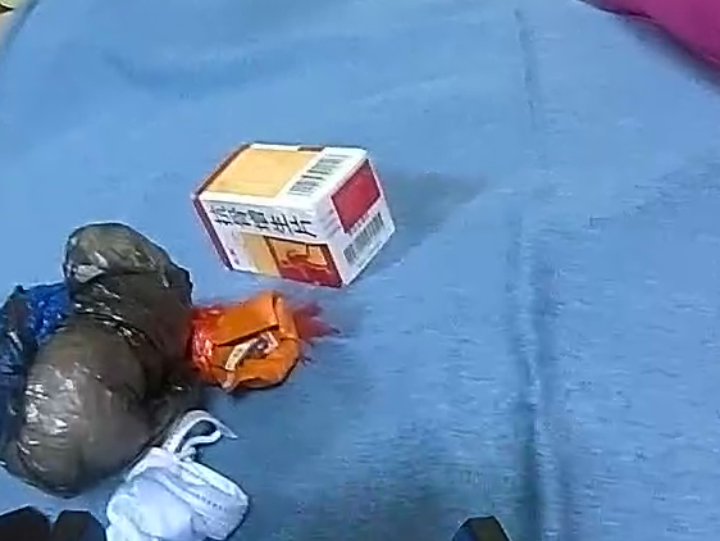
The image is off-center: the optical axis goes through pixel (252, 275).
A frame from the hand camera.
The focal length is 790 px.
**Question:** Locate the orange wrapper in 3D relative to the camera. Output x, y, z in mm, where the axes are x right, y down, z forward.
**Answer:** (-7, 11, 326)

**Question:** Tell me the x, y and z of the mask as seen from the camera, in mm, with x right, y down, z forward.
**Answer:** (-32, 65, 271)

